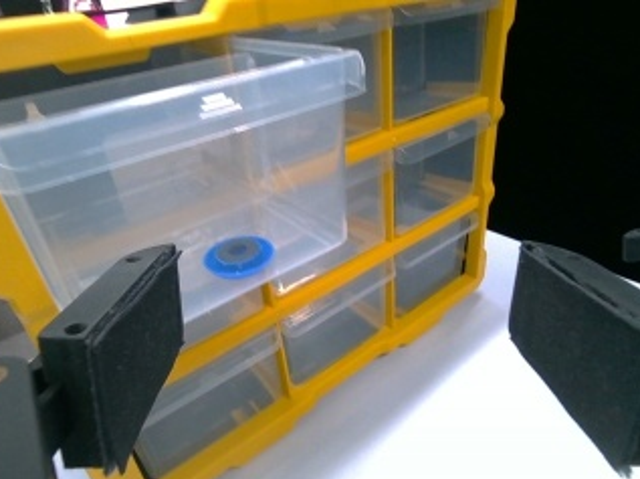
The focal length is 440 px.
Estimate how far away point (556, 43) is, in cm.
93.2
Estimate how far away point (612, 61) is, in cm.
85.6
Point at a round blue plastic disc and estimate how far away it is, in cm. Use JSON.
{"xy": [237, 257], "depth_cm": 16.5}
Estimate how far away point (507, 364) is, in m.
0.394
